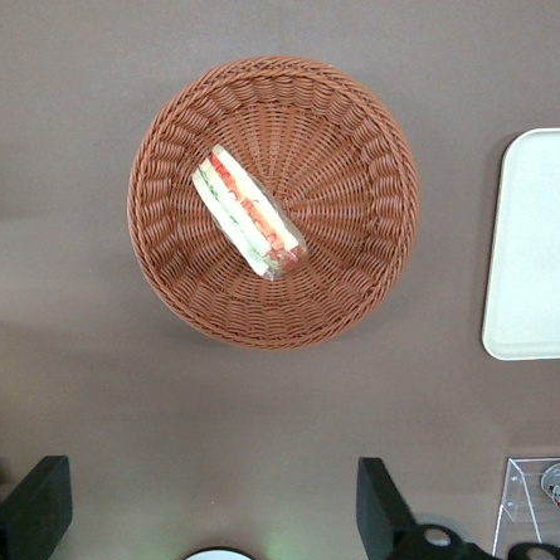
In the left-right direction, the basket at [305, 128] is displaced from the claw by sixty-seven millimetres to the right.
In end-effector coordinates, the vertical delta from the gripper's pointing axis to the basket is one hundred seventy-eight millimetres up.
